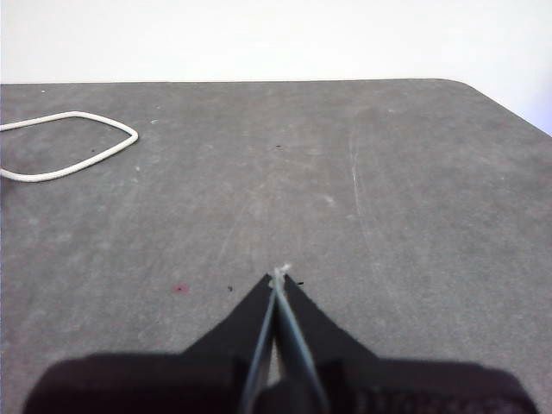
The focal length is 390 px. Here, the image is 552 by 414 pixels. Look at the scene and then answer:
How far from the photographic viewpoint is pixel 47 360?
0.236m

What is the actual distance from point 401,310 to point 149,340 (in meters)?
0.170

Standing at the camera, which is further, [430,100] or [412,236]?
[430,100]

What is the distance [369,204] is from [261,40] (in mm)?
433

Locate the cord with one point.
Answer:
(76, 115)

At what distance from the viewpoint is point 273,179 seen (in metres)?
0.423

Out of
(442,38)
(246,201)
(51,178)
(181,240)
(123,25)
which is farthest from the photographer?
(442,38)

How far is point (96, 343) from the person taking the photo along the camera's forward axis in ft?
0.810

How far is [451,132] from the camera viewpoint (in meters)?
0.541

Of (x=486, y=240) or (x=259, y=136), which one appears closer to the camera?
(x=486, y=240)

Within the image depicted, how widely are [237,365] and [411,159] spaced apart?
0.445m

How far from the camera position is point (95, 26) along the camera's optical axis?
65.2cm

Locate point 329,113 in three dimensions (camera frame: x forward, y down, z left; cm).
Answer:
(59.5, -14.1, -7.2)

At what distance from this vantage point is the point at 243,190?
404 millimetres

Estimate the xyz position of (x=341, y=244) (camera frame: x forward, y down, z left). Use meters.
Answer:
(0.333, 0.033, -0.051)

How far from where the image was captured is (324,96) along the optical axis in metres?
0.667

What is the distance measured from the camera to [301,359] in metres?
0.085

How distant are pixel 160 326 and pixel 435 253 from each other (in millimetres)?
223
